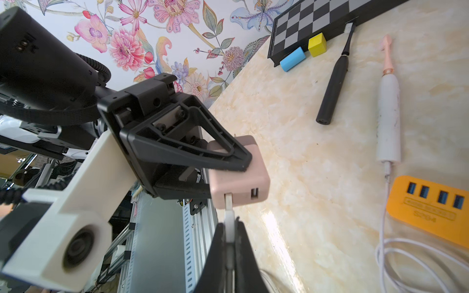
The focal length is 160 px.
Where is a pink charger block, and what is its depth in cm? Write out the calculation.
Pixel: (248, 184)
Edges: (208, 177), (265, 166)
Size in pixels = sqrt((265 - 208)^2 + (177 - 166)^2) = 58 px
Real size: about 3.7 cm
Depth = focal length * real size / size in pixels = 160 * 3.7 / 58 = 10.2 cm
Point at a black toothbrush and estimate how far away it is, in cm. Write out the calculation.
Pixel: (337, 76)
Edges: (322, 124), (354, 23)
Size in pixels = sqrt((354 - 322)^2 + (124 - 23)^2) = 106 px
Real size: about 21.6 cm
Depth = focal length * real size / size in pixels = 160 * 21.6 / 106 = 32.6 cm
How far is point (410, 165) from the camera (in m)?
0.211
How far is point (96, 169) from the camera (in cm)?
10.6
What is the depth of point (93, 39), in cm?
51.1
